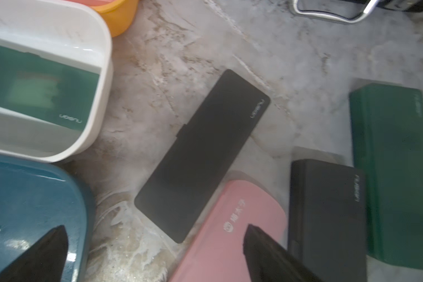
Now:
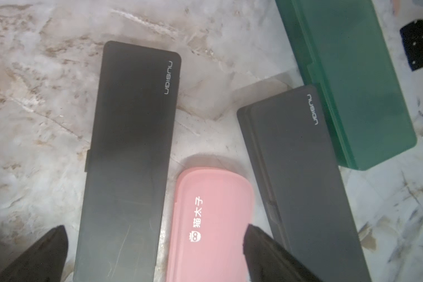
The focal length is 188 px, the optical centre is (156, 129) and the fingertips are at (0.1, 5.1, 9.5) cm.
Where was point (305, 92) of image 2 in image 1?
[354, 172]
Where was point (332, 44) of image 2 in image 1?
[389, 151]
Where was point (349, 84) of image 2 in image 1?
[396, 188]
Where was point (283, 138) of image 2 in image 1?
[325, 196]
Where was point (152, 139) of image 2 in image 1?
[229, 140]
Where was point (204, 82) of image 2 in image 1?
[276, 128]
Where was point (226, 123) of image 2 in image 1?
[281, 165]
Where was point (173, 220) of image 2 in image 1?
[215, 207]
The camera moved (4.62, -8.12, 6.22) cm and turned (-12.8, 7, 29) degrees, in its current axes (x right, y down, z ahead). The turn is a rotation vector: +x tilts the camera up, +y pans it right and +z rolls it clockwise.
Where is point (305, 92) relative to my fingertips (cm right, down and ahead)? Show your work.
In image 1: (354, 172)
Lens distortion: small, but non-square pixels can throw off triangulation
Estimated depth ≈ 17.3 cm
Right of the camera ≈ 13.8 cm
Down from the camera ≈ -3.2 cm
From the fingertips = (right, down, depth) - fingertips = (13.8, -3.2, 17.3) - (0.1, 5.1, 9.5) = (13.7, -8.3, 7.8) cm
Between the fingers? no
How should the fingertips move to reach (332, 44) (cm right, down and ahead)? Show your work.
In image 1: (389, 151)
Lens distortion: small, but non-square pixels can throw off triangulation
Estimated depth ≈ 17.7 cm
Right of the camera ≈ 16.7 cm
Down from the camera ≈ -7.5 cm
From the fingertips = (right, down, depth) - fingertips = (16.7, -7.5, 17.7) - (0.1, 5.1, 9.5) = (16.6, -12.6, 8.2) cm
Between the fingers? no
